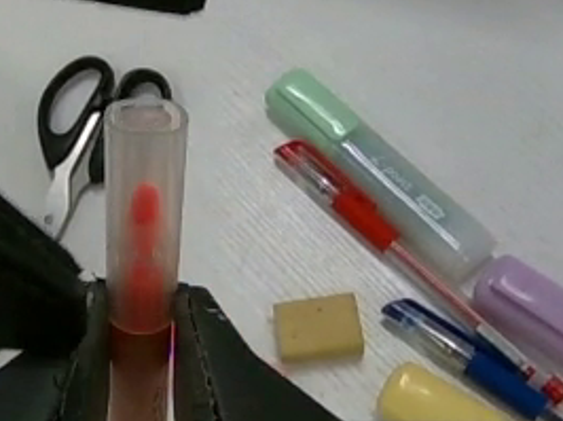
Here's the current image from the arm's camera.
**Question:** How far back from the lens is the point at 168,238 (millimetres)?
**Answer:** 133 millimeters.

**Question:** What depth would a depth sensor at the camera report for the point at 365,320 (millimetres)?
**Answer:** 340 millimeters.

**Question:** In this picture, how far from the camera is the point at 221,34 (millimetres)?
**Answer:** 407 millimeters.

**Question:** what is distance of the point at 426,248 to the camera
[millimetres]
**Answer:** 344 millimeters.

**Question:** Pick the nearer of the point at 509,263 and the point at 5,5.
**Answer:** The point at 509,263.

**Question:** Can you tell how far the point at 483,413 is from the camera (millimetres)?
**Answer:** 310 millimeters.

